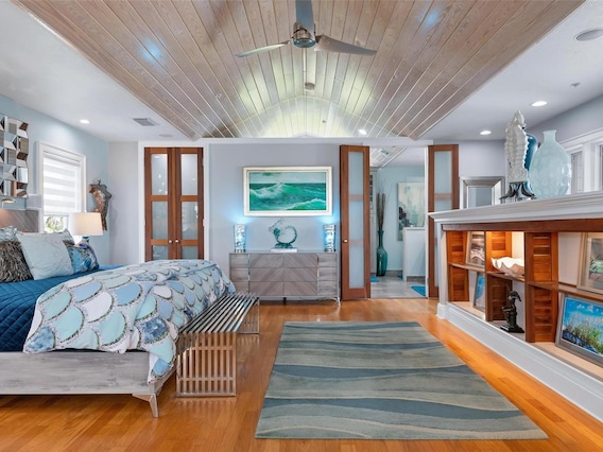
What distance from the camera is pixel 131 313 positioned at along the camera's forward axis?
7.21 ft

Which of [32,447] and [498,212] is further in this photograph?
[498,212]

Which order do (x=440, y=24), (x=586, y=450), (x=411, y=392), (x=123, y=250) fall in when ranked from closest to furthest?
(x=586, y=450) → (x=411, y=392) → (x=440, y=24) → (x=123, y=250)

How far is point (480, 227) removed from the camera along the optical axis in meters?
3.69

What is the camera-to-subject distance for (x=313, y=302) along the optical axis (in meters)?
5.58

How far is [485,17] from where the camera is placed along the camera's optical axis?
2.80 metres

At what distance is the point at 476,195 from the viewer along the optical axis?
5995 mm

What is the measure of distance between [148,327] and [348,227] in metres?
3.95

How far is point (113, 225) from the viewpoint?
599cm

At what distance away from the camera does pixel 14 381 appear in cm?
222

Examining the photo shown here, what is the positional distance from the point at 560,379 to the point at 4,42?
4.58 meters

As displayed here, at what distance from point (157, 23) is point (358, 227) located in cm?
384

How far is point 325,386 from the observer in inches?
99.5

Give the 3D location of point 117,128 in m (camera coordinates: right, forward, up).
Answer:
(-2.54, 5.23, 1.34)

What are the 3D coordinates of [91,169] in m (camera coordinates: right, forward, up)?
(-3.08, 5.58, 0.84)

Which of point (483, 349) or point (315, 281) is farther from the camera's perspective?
point (315, 281)

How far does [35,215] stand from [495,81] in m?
5.09

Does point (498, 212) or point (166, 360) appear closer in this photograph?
point (166, 360)

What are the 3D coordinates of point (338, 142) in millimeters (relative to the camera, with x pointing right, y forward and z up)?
(568, 5831, 1289)

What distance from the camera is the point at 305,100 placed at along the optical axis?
18.8ft

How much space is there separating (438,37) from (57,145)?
15.0 ft

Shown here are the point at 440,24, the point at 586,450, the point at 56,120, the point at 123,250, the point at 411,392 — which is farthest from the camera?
the point at 123,250

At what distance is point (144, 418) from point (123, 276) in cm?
86
